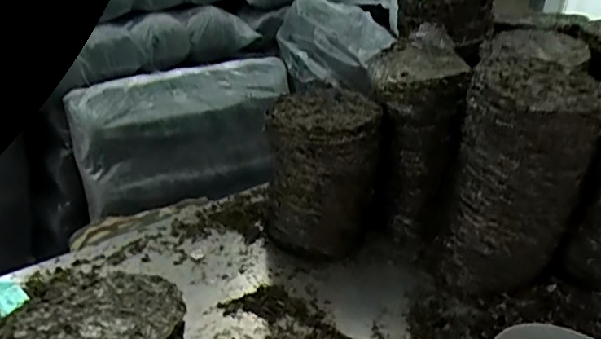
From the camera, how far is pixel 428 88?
2.981 feet

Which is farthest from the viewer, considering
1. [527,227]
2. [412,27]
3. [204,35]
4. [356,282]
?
[204,35]

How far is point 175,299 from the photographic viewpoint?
64.7 centimetres

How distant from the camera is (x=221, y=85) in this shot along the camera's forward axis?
171.9 centimetres

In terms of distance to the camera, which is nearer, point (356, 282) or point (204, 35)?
point (356, 282)

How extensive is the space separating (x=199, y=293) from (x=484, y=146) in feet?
1.754

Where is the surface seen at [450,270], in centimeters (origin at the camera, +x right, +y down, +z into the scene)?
(26.5, 17.9, 94.0)

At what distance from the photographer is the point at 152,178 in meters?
1.610

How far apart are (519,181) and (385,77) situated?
0.289m

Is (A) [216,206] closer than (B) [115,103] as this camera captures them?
Yes

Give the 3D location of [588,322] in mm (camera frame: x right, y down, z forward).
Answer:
(477, 253, 882)

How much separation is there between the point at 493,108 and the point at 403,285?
35.8 cm

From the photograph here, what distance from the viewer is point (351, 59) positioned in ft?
5.693

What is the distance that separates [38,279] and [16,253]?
36.32 inches

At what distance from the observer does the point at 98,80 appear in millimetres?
1588

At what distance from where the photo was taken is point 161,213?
55.18 inches

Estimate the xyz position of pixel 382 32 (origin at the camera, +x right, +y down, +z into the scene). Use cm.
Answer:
(25.6, -42.9, 166.7)

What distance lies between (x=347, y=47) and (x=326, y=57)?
8.4cm

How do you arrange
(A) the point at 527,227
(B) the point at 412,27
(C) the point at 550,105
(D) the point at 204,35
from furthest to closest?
(D) the point at 204,35, (B) the point at 412,27, (A) the point at 527,227, (C) the point at 550,105

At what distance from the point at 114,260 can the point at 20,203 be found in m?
0.879

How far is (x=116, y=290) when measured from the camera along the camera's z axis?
26.48 inches

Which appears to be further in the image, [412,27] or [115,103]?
[115,103]

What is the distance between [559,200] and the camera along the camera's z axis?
863mm
